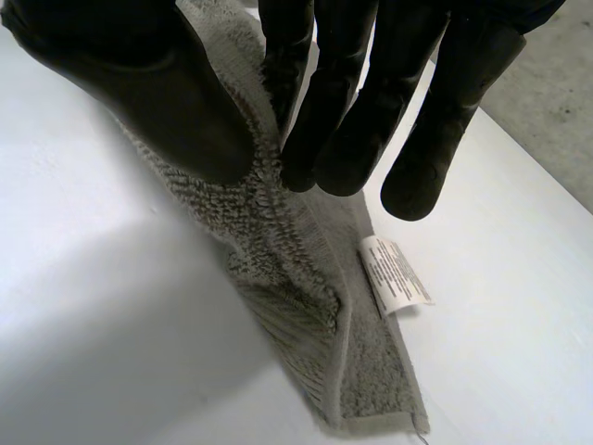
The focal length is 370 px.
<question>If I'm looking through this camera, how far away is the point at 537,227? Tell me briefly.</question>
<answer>0.454m or so.</answer>
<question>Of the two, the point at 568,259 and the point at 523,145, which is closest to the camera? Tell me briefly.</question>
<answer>The point at 568,259.</answer>
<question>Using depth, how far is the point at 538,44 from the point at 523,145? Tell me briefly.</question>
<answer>0.151m or so.</answer>
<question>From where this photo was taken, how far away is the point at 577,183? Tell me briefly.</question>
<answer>Depth: 0.562m.</answer>
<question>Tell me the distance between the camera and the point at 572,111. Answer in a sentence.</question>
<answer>The point at 572,111 sits about 0.545m away.</answer>
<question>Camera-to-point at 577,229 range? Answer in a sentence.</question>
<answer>That's 0.504m.</answer>
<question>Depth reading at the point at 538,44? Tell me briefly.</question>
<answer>0.550m from the camera.</answer>
